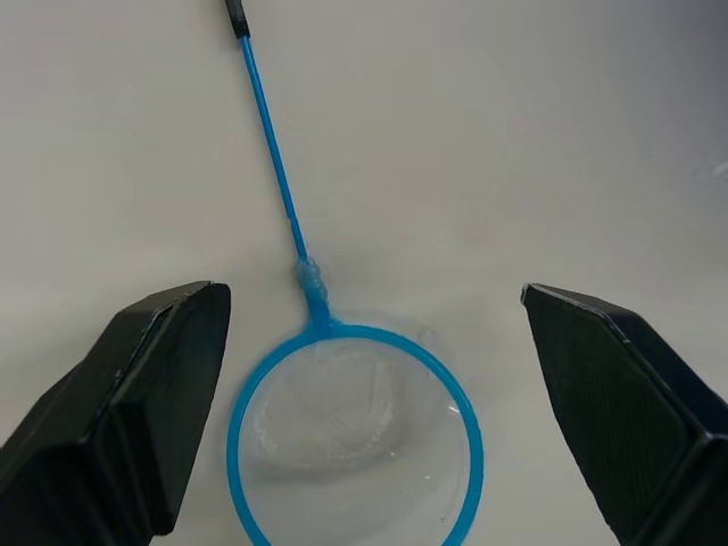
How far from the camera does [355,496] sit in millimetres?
118

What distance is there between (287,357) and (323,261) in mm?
26

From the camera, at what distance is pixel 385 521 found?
0.118m

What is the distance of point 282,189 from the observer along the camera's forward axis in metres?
0.114

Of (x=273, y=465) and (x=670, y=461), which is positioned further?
(x=273, y=465)

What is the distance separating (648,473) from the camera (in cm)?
6.1

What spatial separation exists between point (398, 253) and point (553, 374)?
0.159 feet

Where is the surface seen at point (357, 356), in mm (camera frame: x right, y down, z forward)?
(-2, 20, 114)

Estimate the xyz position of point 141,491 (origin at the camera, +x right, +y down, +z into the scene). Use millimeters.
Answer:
(-31, 30, 63)

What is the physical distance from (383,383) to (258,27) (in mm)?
95

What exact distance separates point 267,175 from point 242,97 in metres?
0.020

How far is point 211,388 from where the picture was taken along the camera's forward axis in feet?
0.281

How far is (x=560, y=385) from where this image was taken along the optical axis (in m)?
0.085

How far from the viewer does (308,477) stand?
117 mm

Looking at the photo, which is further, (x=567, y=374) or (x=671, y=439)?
(x=567, y=374)

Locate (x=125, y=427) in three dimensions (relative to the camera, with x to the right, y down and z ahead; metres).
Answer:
(-0.031, 0.019, 0.058)

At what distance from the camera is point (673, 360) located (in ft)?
0.209

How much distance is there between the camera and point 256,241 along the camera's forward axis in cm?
11.4

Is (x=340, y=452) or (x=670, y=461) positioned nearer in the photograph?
(x=670, y=461)

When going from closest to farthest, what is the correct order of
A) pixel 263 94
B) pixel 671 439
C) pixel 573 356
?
pixel 671 439
pixel 573 356
pixel 263 94

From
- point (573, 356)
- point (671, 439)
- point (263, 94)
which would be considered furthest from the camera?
point (263, 94)

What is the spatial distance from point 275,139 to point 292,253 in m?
0.029
